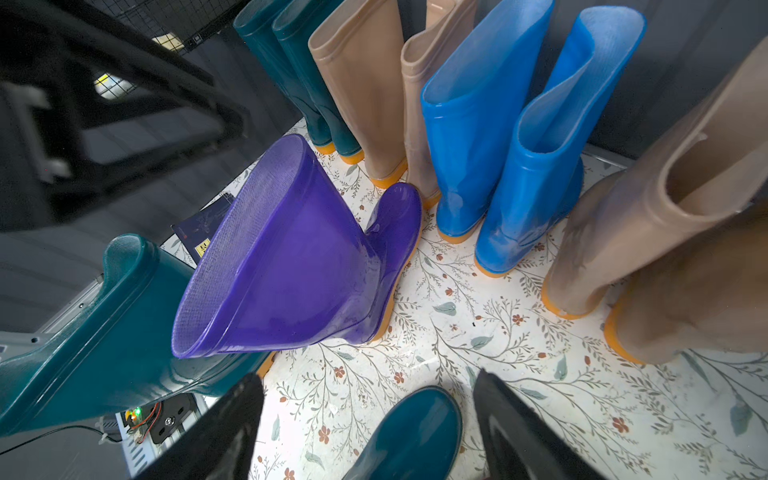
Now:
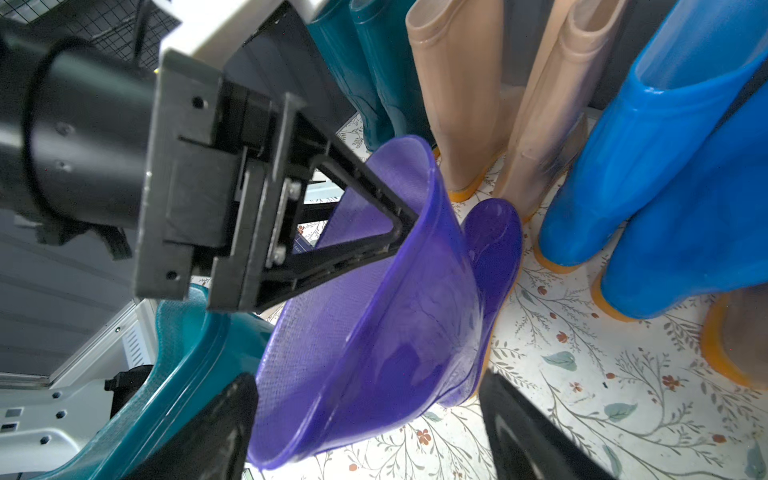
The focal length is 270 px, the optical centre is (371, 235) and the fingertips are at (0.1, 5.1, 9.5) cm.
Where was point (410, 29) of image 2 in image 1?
[311, 49]
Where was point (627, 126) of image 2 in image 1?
[433, 127]
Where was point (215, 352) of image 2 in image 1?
[146, 282]
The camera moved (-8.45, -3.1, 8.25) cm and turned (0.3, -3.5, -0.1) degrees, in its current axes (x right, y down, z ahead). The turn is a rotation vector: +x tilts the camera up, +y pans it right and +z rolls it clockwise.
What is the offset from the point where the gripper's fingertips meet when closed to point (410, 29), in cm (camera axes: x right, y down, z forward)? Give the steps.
In image 1: (311, 49)
Lens distortion: small
Without the rotation = (311, 49) rotated by (-0.3, 3.5, 0.1) degrees = (329, 53)
Disparity in x = 329 - 410 = -81 px
Pixels from centre = 329 - 371 = -42 px
Depth = (focal length × move right - pixels from centre × move ahead) / disparity = (270 × (-8.45) - (-42) × 8.25) / (-81) = (-2281.5 - (-346.5)) / (-81) = -1935 / (-81) = 23.9 cm
Right of the camera ≈ 3.5 cm
Down from the camera ≈ -17.1 cm
Offset = (right, down, depth) - fingertips = (3.5, -17.1, 23.9) - (0.1, 5.1, 9.5) = (3.4, -22.2, 14.4) cm
Is that point where the fingertips would close? no
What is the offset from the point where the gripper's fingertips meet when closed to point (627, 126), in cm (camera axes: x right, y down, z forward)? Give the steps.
In image 1: (433, 127)
Lens distortion: small
Without the rotation = (433, 127) rotated by (-0.3, 3.5, 0.1) degrees = (451, 127)
Disparity in x = 451 - 627 = -176 px
Pixels from centre = 451 - 371 = 80 px
Depth = (focal length × move right - pixels from centre × move ahead) / disparity = (270 × (-8.45) - 80 × 8.25) / (-176) = (-2281.5 - 660) / (-176) = -2941.5 / (-176) = 16.7 cm
Right of the camera ≈ 15.9 cm
Down from the camera ≈ -6.3 cm
Offset = (right, down, depth) - fingertips = (15.9, -6.3, 16.7) - (0.1, 5.1, 9.5) = (15.8, -11.4, 7.2) cm
Is that point where the fingertips would close? no
